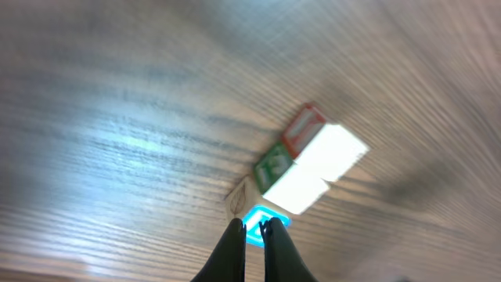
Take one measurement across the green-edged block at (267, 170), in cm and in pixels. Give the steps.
True span ≈ 2.9 cm
Edge pixels: (256, 182), (287, 150)
Span in pixels = sqrt((287 - 256)^2 + (182 - 150)^2) = 45 px
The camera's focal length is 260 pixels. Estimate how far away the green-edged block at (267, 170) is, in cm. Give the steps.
Depth = focal length * true span / span in pixels = 260 * 2.9 / 45 = 16.8 cm
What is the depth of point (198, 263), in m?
0.220
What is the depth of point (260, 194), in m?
0.158
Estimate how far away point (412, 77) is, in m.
0.172
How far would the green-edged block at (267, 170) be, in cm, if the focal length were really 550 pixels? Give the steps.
Depth = focal length * true span / span in pixels = 550 * 2.9 / 45 = 35.4 cm
